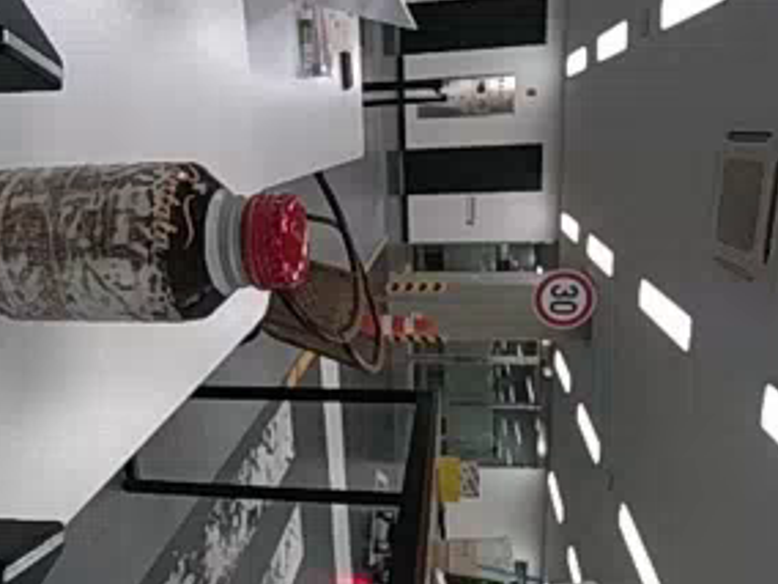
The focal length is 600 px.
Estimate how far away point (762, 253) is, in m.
3.342
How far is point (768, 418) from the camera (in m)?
3.281
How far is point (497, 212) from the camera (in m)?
8.868
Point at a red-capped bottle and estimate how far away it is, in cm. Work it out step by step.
Position in the image: (94, 242)
Endpoints: (134, 165), (134, 319)
Size in the image = 319 − 165 = 154 px
Physical size ≈ 5.9 cm
Depth = focal length × physical size ÷ size in the image = 600 × 5.9 ÷ 154 = 23.0 cm
